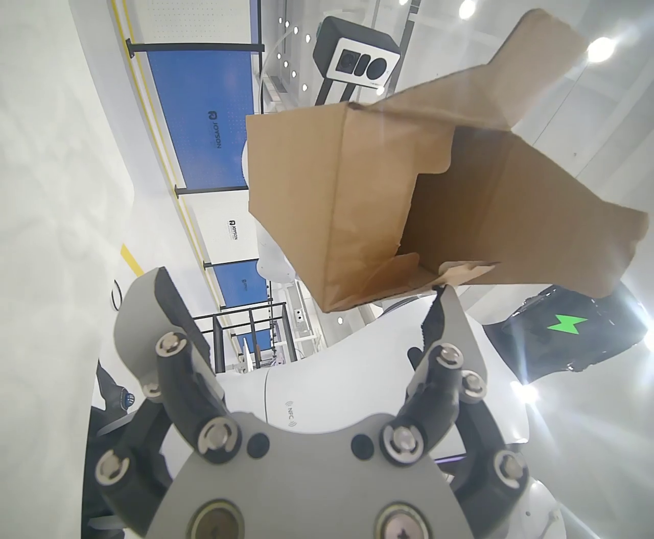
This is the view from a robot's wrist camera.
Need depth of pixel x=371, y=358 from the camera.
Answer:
About 0.421m.
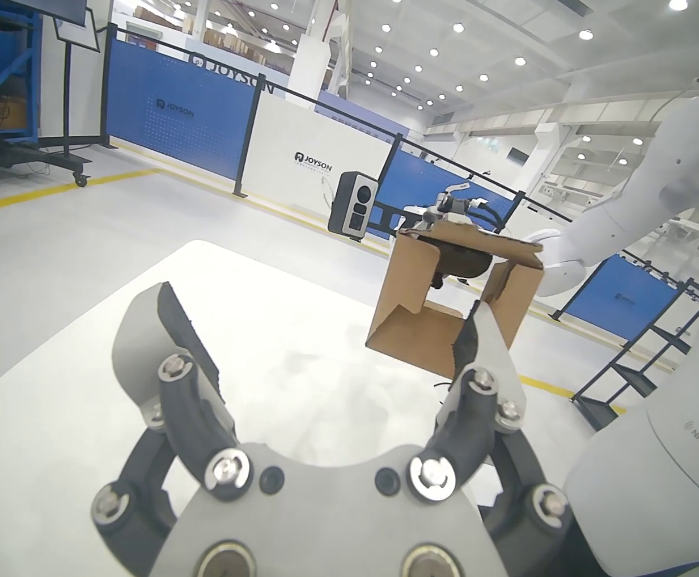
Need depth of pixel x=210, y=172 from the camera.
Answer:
About 2.838m.
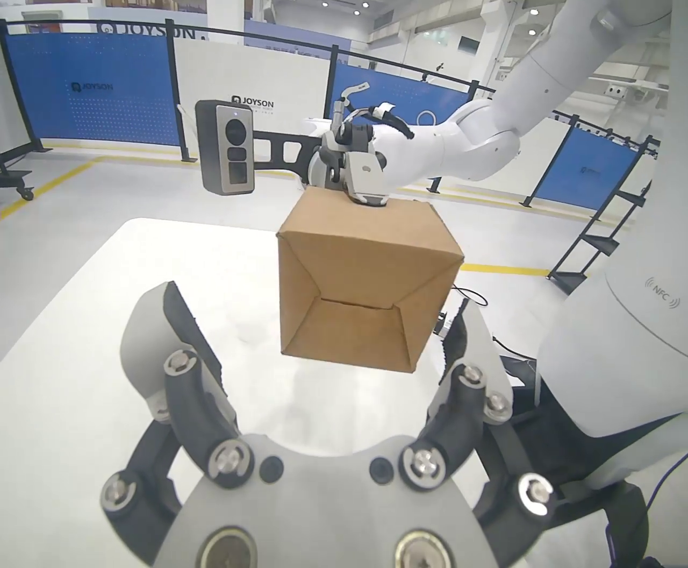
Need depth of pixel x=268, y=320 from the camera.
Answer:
About 0.419m.
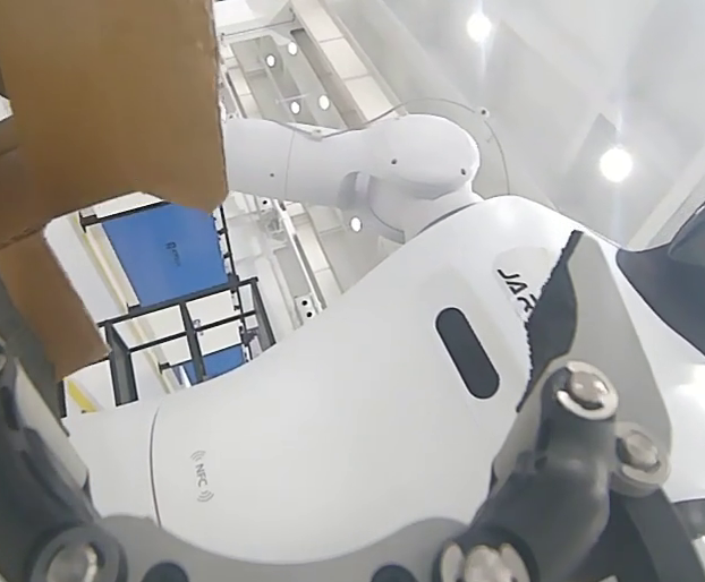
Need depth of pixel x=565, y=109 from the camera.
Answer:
About 4.767m.
